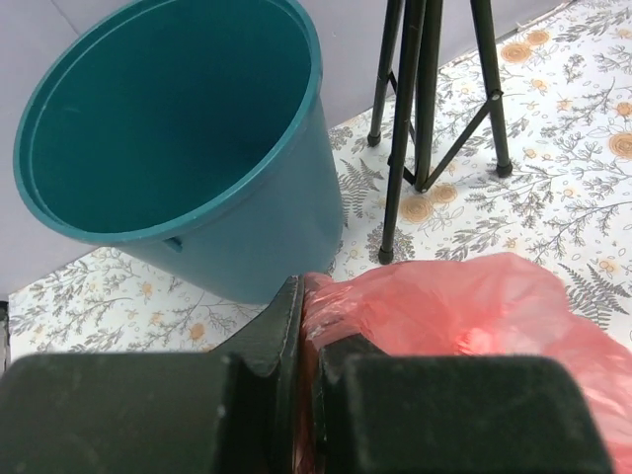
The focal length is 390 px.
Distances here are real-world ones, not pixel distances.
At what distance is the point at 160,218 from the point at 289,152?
0.250 m

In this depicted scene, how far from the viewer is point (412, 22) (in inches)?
9.91

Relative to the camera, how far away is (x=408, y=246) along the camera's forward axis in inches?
18.77

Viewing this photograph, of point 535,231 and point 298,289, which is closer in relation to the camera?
point 298,289

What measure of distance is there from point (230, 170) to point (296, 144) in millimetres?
261

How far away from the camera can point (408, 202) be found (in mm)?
500

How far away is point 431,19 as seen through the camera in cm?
27.4

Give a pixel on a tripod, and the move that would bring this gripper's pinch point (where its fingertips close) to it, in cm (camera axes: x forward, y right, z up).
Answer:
[425,108], offset (21.1, 11.0, 14.2)

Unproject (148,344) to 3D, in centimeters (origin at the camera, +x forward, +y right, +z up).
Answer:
(50.6, -21.0, -13.6)

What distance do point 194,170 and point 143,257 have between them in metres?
0.205

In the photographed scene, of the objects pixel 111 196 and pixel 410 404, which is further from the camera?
pixel 111 196

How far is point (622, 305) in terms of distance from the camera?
0.396m

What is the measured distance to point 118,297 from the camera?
0.547 metres

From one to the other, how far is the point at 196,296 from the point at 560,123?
527 mm

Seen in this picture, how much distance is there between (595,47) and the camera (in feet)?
1.733

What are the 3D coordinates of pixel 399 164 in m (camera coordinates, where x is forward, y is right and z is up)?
(0.345, 0.081, 0.068)

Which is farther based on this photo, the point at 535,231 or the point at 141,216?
the point at 535,231

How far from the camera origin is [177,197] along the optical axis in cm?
45.8
